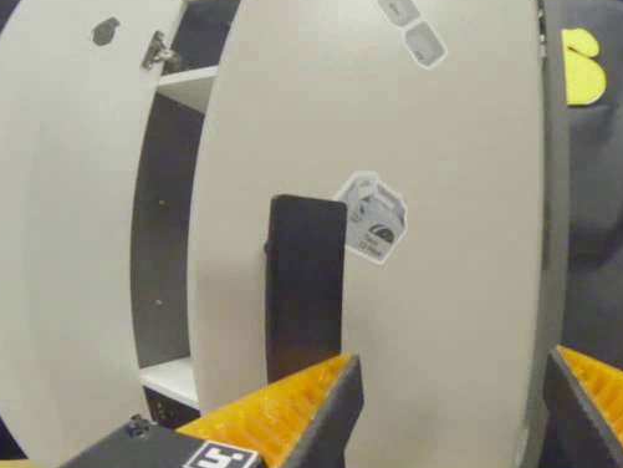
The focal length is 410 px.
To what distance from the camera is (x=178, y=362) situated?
604 millimetres

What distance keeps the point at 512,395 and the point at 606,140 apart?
70.2cm

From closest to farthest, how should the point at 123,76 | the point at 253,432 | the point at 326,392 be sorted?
the point at 253,432 < the point at 326,392 < the point at 123,76

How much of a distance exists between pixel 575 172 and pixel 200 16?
792 millimetres

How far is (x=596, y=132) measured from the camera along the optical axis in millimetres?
654

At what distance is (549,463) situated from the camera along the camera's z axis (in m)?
0.702

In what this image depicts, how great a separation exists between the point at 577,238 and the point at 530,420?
562 millimetres

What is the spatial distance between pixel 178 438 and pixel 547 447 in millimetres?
993

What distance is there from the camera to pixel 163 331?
1.918 feet

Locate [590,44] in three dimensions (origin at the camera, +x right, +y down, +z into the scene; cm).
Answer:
(62.7, -51.7, 66.3)

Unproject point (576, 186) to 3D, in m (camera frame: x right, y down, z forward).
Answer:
(0.539, -0.107, 0.676)

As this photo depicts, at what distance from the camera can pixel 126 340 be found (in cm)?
50.9

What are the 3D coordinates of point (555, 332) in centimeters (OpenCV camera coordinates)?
(19.2, 9.9, 27.2)

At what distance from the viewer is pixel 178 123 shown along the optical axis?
56.4cm

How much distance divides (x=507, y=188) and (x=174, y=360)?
0.584m

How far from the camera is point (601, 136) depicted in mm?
649

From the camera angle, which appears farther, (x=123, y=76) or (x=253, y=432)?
(x=123, y=76)

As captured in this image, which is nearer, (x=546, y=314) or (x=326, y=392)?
(x=326, y=392)

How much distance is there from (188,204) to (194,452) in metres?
0.572

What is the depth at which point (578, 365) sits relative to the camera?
0.356ft

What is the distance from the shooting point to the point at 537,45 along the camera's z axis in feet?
0.878

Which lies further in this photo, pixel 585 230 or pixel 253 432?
pixel 585 230

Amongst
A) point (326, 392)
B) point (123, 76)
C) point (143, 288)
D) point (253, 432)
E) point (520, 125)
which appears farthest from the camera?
point (143, 288)
